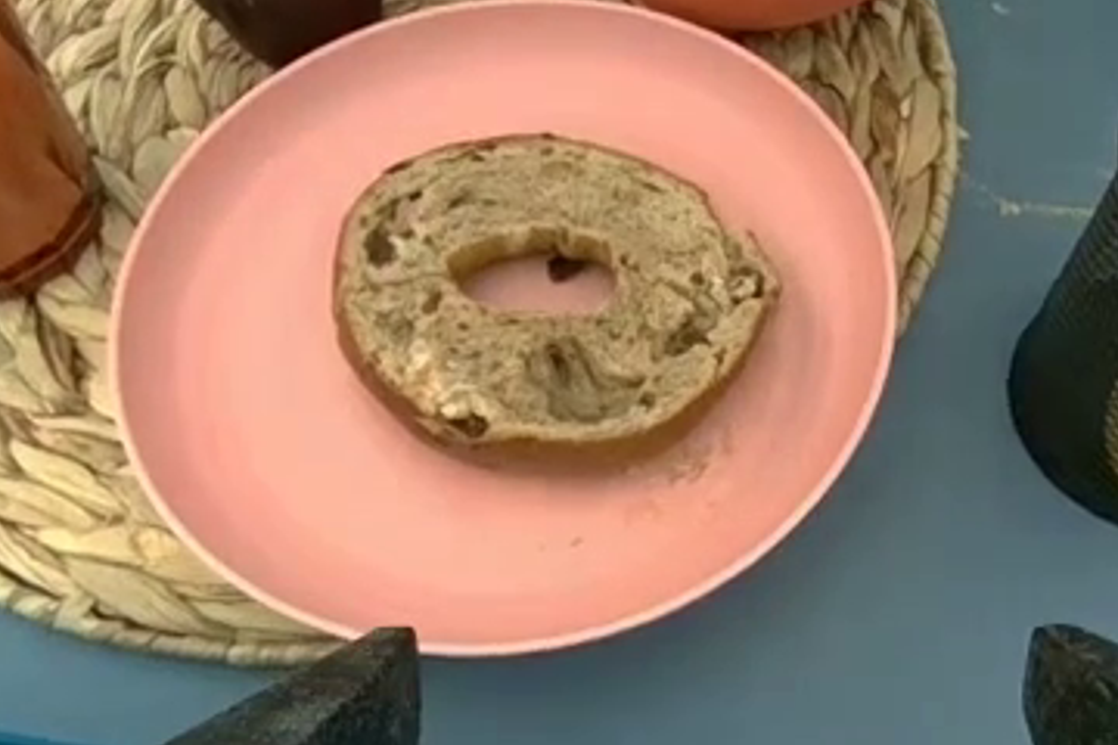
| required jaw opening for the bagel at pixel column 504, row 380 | 11.2 cm |
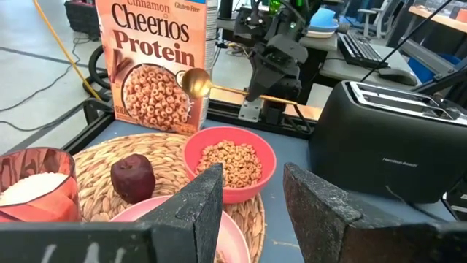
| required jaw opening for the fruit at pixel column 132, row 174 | 5.6 cm |
